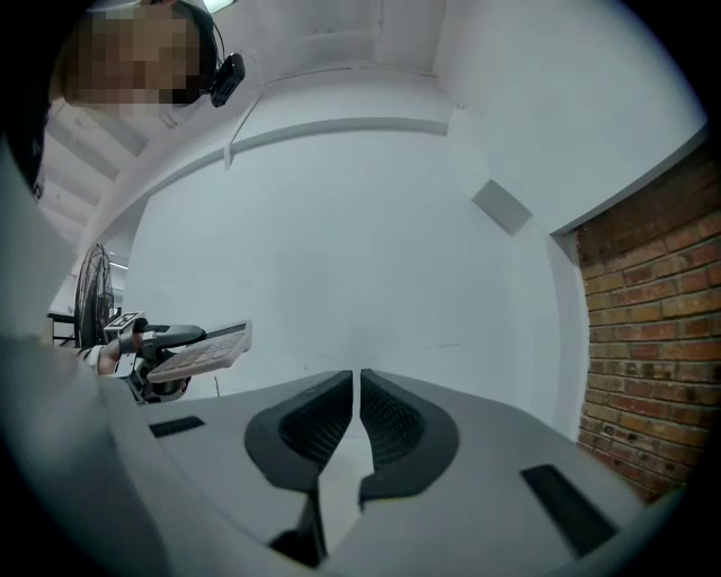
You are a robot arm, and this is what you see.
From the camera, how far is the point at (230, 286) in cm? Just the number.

59.6

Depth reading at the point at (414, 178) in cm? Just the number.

67.8

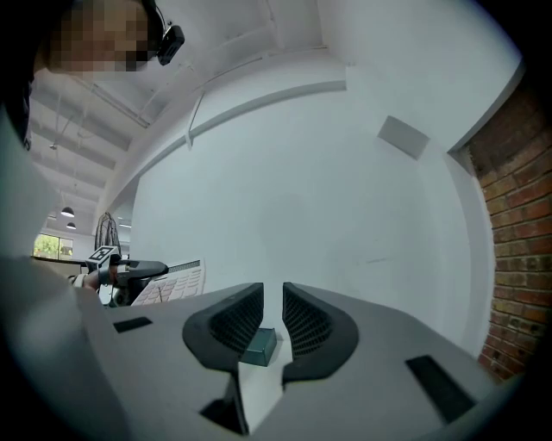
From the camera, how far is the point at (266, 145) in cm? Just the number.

69.5

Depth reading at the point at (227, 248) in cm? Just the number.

62.7

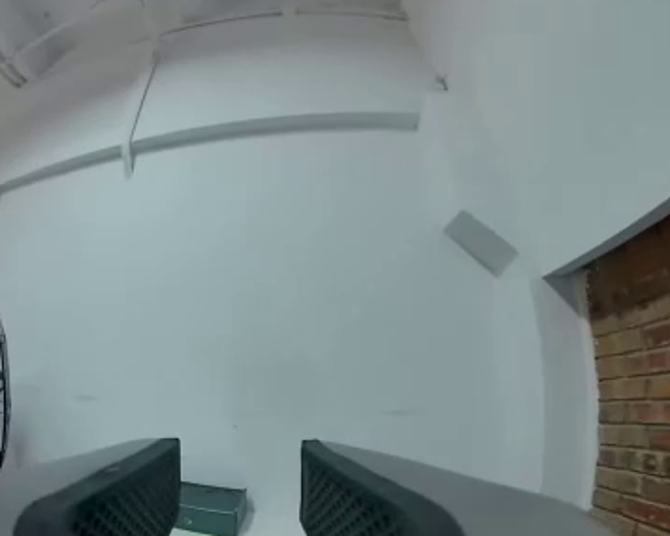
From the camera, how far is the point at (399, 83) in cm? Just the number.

129.7

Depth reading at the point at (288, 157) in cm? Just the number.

114.9

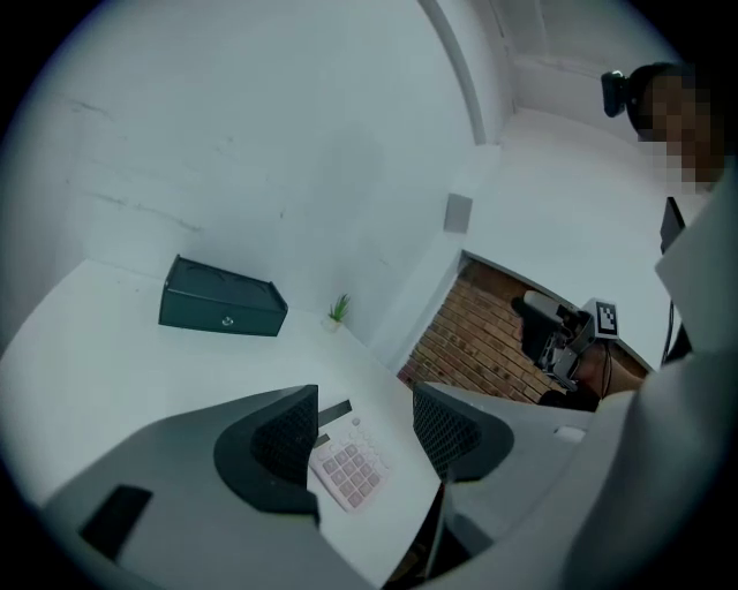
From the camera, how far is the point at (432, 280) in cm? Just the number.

105.1

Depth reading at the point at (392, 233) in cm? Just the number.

76.2

